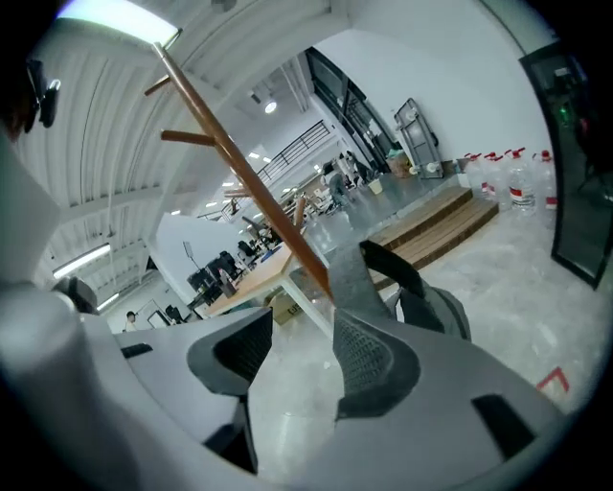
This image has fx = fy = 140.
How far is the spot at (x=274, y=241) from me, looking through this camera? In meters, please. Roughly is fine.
around 5.68 meters

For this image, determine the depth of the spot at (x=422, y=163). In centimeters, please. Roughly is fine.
around 170 centimeters

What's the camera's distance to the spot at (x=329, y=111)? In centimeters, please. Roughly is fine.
around 458 centimeters

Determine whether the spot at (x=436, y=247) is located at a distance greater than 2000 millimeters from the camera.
no

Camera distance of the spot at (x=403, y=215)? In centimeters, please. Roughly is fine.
around 153 centimeters

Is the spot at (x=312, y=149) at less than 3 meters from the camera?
no

